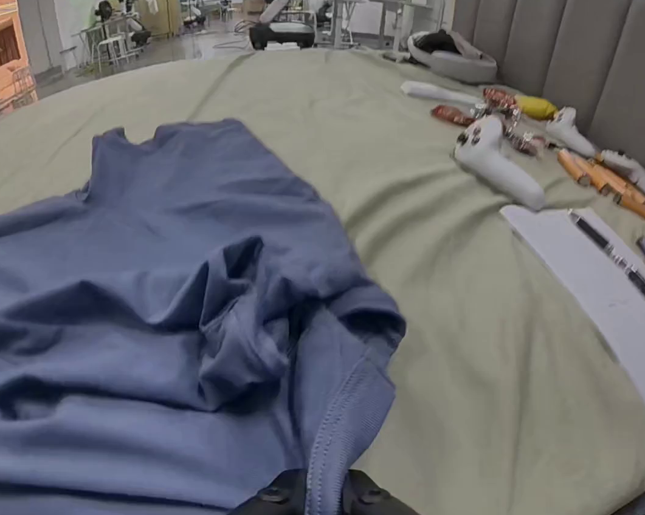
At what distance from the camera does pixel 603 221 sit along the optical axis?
0.30m

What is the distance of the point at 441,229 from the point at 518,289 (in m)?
0.07

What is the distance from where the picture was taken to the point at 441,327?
0.593 ft

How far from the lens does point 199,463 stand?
11.3 centimetres

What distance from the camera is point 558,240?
25.6cm

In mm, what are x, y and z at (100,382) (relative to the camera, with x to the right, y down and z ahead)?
(-104, 53, 130)

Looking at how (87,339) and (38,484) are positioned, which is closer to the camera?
(38,484)

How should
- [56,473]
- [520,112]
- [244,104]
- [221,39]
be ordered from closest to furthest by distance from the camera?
[56,473]
[244,104]
[520,112]
[221,39]

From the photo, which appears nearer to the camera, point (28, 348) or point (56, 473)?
point (56, 473)

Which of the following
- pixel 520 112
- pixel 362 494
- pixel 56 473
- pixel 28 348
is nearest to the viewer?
pixel 362 494

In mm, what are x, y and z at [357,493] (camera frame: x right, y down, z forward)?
(10, 61, 76)

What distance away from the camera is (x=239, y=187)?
257 millimetres

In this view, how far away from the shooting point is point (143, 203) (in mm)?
247

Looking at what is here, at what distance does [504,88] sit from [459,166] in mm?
514

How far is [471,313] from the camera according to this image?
190mm

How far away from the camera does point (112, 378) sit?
0.433 feet

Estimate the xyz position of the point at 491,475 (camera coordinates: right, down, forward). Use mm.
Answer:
(76, 92, 119)

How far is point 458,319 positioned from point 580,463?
4.17 inches

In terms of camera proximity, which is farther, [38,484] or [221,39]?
[221,39]

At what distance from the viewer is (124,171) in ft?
0.92

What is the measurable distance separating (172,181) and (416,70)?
0.67 metres

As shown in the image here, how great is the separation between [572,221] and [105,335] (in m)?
0.39

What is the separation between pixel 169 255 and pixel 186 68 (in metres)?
0.74
